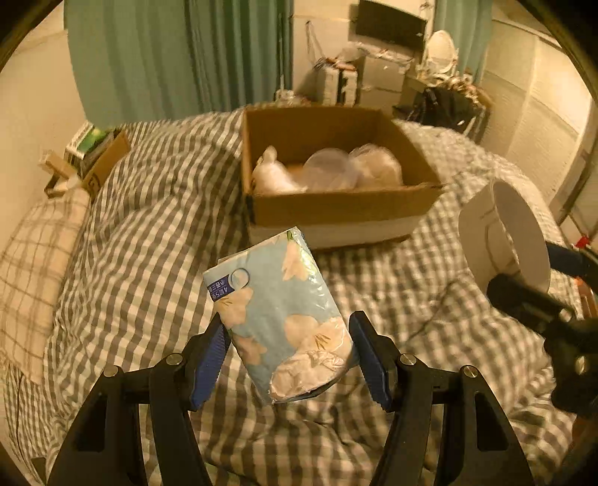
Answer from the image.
1. Between the surface at x=358, y=257 and the surface at x=397, y=85, which is nearer the lens?
The surface at x=358, y=257 is in front.
2. Tell me if the surface at x=191, y=103 is farther away than the surface at x=158, y=255.
yes
3. What distance separates the surface at x=462, y=307 from the camera in mm?
Its depth is about 181 mm.
4. Is the surface at x=128, y=246 more distant from the camera than 320 mm?
no
5. camera to the surface at x=268, y=299 distance pls
[mm]
The depth is 97 mm.
6. how far the surface at x=462, y=307 from the surface at x=158, y=255
[mm]
Approximately 323 mm.
7. What distance separates the surface at x=397, y=85 from the surface at x=268, y=299 in mm?
Best guess: 2207 mm.
